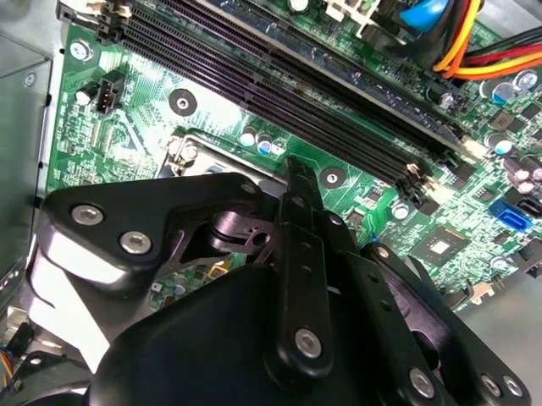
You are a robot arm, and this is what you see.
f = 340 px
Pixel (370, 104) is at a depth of 13.1 centimetres.
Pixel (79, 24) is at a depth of 11.4 centimetres.
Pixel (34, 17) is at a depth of 13.5 centimetres.
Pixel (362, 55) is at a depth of 12.6 centimetres.
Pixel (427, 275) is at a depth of 15.1 centimetres.
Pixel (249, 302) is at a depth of 7.6 centimetres.
